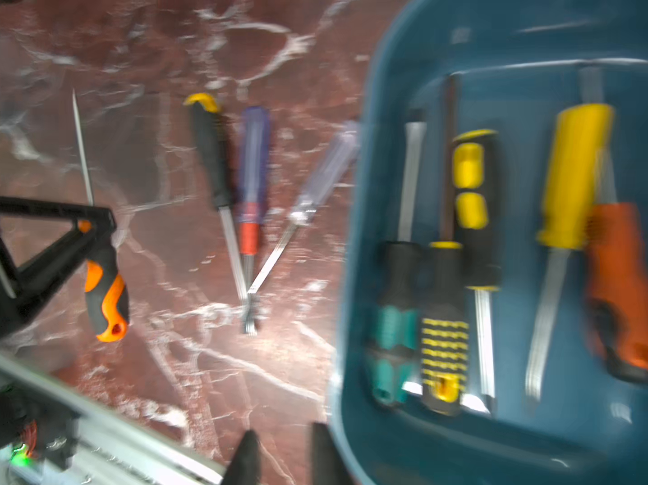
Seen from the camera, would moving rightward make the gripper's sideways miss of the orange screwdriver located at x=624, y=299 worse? no
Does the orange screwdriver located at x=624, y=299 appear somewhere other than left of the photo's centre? yes
